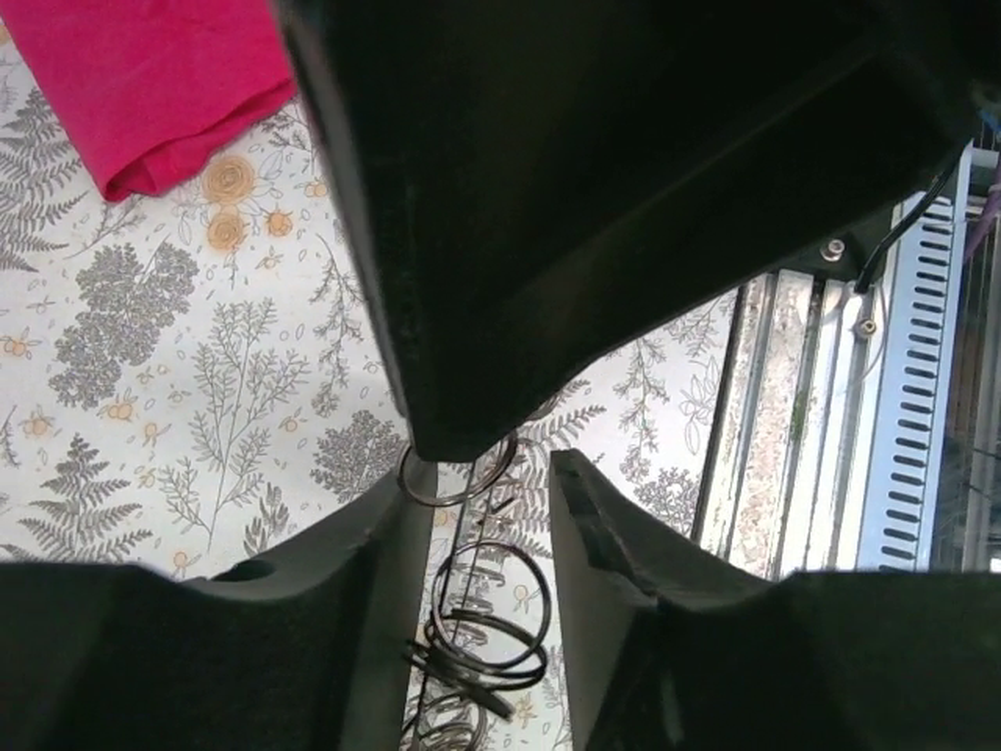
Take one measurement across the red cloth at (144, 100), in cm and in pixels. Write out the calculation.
Physical size ≈ 18.2 cm
Endpoints: (49, 100), (287, 100)
Apparent size = 287 - 49 = 238 px
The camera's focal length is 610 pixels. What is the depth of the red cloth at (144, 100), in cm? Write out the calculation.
Distance = focal length · physical size / apparent size = 610 · 18.2 / 238 = 46.6 cm
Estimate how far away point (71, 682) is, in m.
0.030
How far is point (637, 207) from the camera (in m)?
0.062
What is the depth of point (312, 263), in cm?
41.9
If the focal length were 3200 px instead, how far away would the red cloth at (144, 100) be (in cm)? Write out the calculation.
Distance = focal length · physical size / apparent size = 3200 · 18.2 / 238 = 244.7 cm
